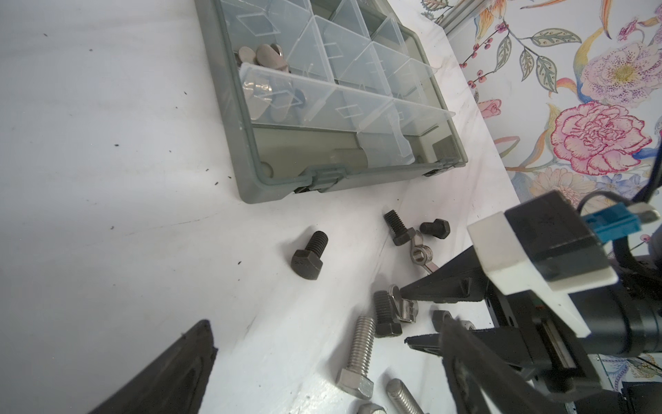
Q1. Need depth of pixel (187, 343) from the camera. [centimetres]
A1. 7.9 cm

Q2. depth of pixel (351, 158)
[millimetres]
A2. 248 mm

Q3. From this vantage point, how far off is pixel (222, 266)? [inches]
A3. 5.9 in

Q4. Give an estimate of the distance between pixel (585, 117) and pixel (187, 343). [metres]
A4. 0.786 m

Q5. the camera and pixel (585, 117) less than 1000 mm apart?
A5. yes

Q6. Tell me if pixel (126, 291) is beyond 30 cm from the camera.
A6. no

